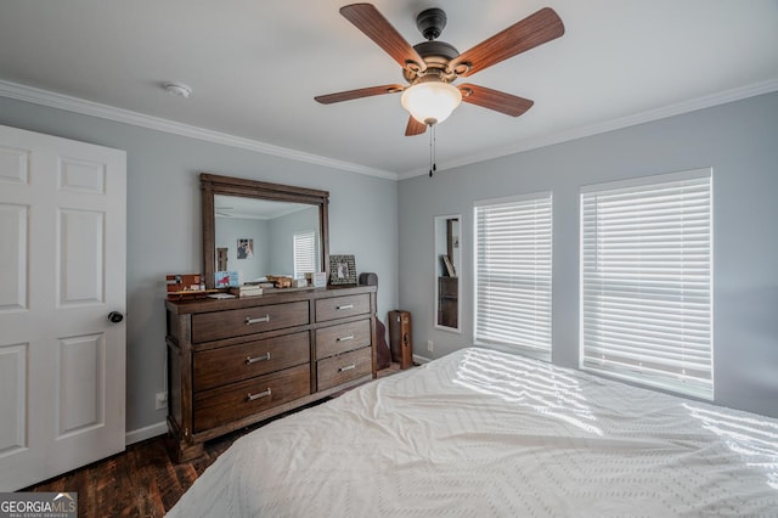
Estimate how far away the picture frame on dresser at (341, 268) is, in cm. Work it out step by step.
Edge pixels: (343, 254), (343, 285)
Real size ≈ 34.5 cm
Apparent size = 285 - 254 = 31 px
Focal length ≈ 330 px
Distance = focal length · real size / apparent size = 330 · 34.5 / 31 = 367.3 cm
